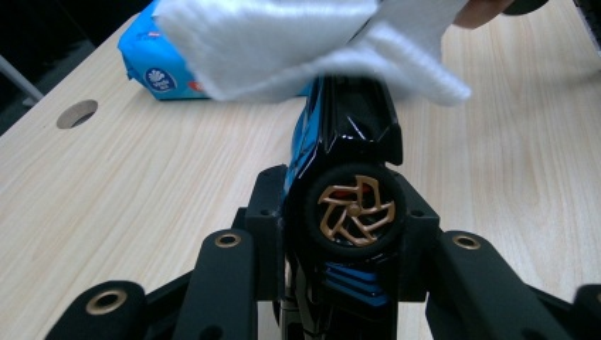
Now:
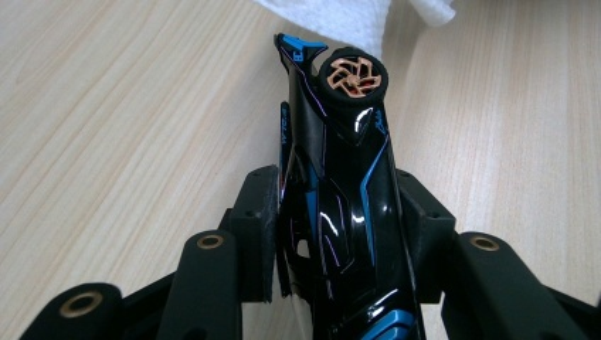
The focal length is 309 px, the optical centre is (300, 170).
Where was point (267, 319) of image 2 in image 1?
out of view
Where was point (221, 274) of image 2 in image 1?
on the gripper
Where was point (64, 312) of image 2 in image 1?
on the gripper
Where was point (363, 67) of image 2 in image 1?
moved
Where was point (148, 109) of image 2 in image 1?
[133, 275]
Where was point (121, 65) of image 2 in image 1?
[115, 234]
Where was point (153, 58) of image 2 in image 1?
[140, 226]
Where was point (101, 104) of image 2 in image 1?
[97, 272]
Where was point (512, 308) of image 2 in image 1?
on the gripper
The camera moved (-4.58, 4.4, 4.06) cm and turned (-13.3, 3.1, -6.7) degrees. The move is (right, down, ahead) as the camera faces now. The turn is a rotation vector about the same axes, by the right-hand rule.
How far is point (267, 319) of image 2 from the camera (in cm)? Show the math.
Same point in image 1: out of view, so can't triangulate
Depth ≈ 12.8 cm
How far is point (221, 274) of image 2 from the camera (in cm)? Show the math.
Same point in image 1: it moves with the camera, so can't triangulate
Depth ≈ 5.9 cm
